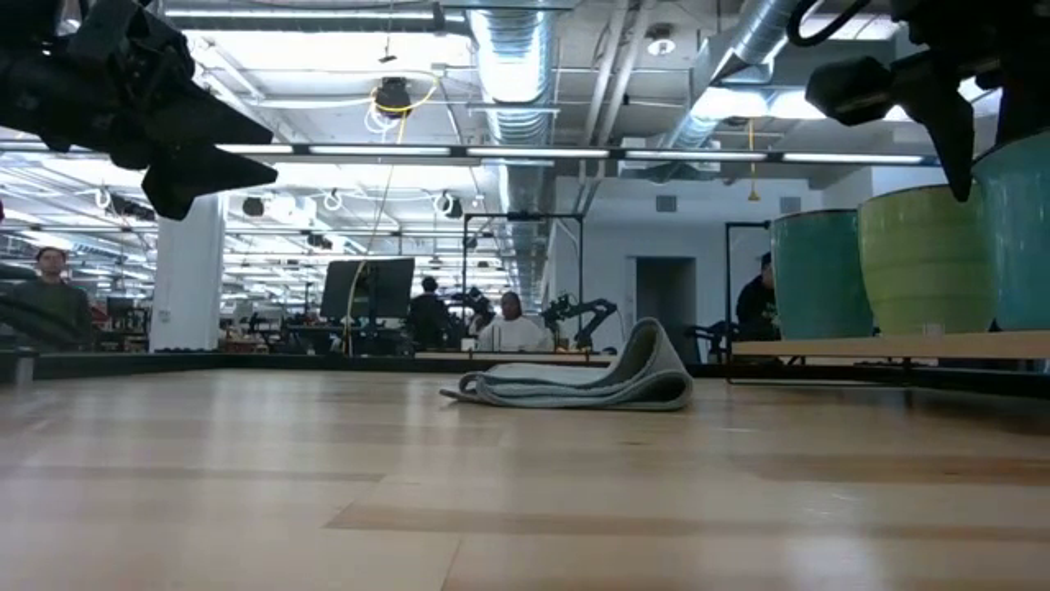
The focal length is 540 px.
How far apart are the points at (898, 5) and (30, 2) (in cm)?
53.8
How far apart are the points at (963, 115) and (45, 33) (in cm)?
61.9
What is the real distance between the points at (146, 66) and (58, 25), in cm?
10.7
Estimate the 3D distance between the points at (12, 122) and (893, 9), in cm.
55.0
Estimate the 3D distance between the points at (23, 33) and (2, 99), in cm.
5.5
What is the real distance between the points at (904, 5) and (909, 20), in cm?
2.7
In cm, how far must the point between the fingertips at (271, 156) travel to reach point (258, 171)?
2.5
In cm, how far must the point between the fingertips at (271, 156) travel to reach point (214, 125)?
4.9
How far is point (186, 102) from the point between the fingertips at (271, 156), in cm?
6.4
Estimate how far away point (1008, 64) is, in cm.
28.6
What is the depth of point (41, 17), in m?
0.365
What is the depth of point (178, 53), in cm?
41.7
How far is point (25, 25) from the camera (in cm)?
36.6
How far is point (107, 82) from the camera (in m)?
0.309
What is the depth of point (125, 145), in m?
0.392
